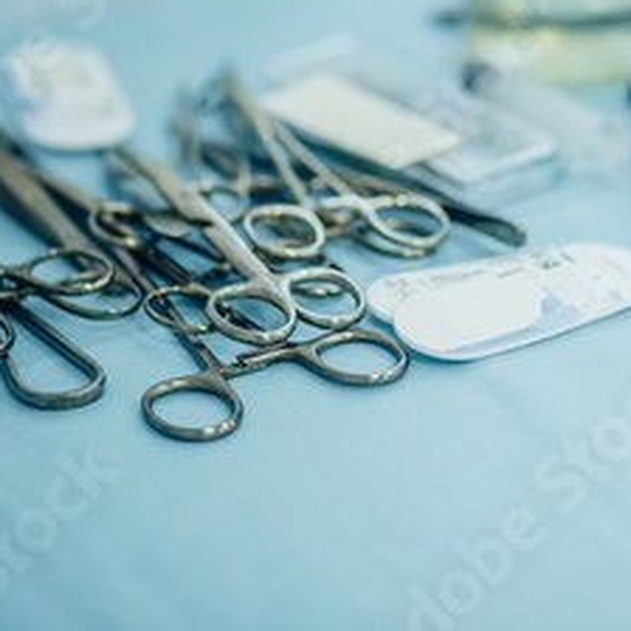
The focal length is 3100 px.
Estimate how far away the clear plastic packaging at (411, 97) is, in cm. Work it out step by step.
Edges: (271, 58), (548, 185)
True span ≈ 9.8 cm
Span in pixels = √((548 - 271)² + (185 - 58)²) = 305 px
Depth = focal length · true span / span in pixels = 3100 · 9.8 / 305 = 99.6 cm
